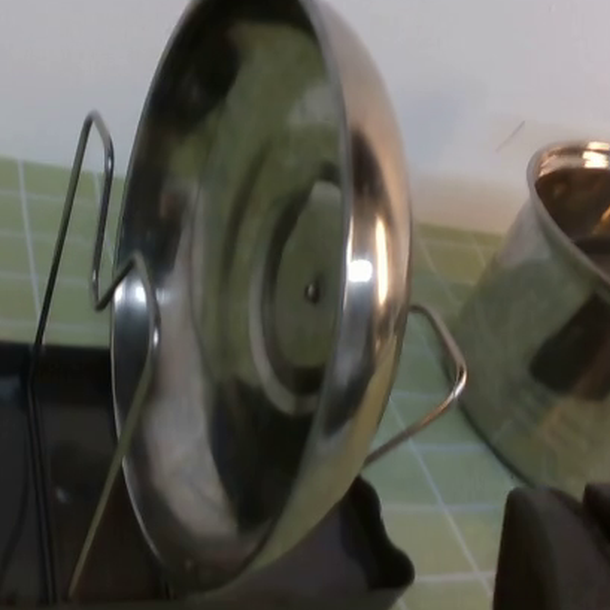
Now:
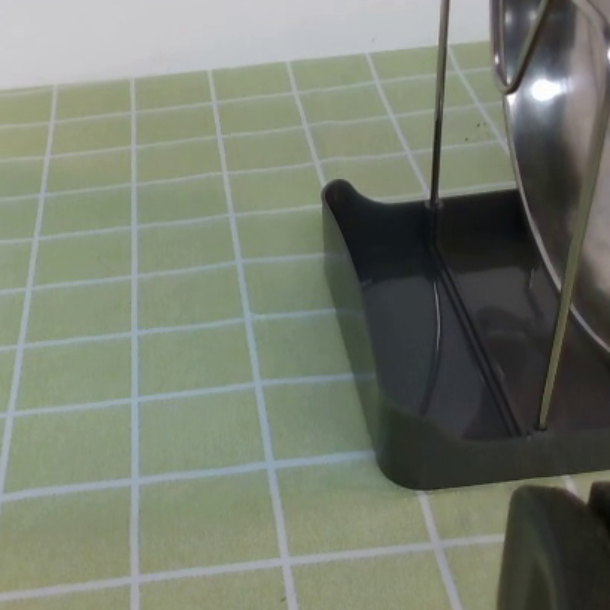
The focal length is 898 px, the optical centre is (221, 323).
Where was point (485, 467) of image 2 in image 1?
out of view
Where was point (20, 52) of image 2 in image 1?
out of view
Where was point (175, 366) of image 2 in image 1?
out of view
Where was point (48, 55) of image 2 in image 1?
out of view
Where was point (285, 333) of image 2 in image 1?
out of view
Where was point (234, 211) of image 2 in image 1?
out of view
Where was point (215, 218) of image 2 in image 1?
out of view
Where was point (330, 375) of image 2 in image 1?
out of view
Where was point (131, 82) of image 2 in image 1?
out of view
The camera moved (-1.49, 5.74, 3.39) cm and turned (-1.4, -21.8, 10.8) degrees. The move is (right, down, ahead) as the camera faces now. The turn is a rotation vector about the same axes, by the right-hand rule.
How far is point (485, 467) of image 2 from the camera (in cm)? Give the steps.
Same point in image 1: out of view, so can't triangulate
Estimated depth: about 31.3 cm
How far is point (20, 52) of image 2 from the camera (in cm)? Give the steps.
Same point in image 1: out of view, so can't triangulate
Estimated depth: about 59.9 cm
